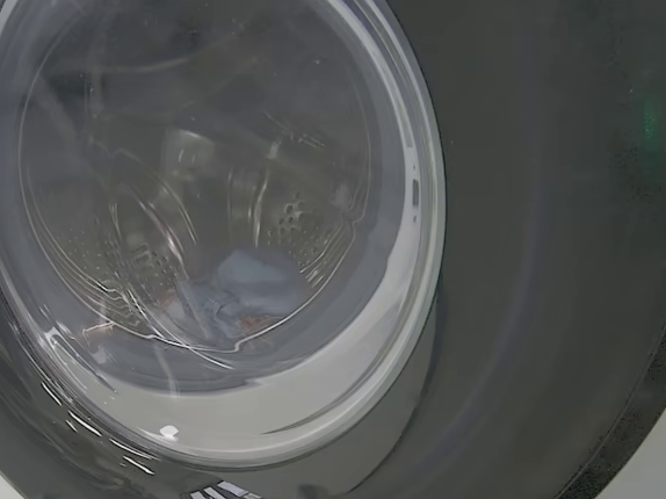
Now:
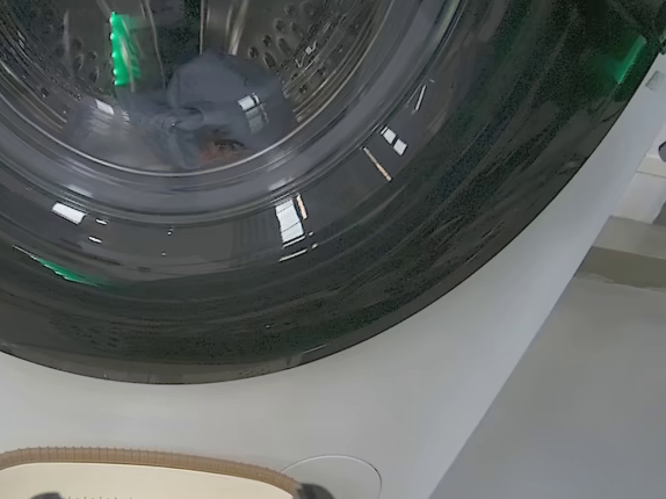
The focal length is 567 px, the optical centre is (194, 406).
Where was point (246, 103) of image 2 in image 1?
[272, 283]
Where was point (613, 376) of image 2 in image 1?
[664, 426]
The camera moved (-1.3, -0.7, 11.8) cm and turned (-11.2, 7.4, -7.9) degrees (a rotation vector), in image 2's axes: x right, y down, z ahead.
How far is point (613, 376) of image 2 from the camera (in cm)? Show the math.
Same point in image 1: (664, 426)
Lens distortion: too large to triangulate
Estimated depth: about 89.9 cm
